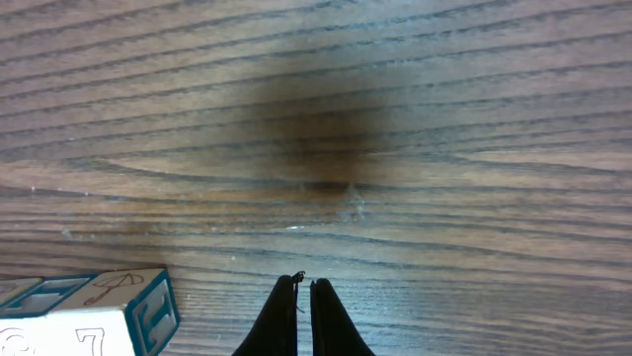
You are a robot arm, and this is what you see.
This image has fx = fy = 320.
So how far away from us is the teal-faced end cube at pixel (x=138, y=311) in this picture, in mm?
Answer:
120 mm.
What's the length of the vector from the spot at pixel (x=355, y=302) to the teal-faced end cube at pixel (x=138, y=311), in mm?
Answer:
86 mm.
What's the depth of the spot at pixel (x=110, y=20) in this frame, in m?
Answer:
0.119 m.
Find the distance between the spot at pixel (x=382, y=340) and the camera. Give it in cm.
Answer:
14.0 cm.
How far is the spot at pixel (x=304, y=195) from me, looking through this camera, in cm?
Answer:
12.8 cm.
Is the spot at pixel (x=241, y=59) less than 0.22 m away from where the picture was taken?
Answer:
Yes.
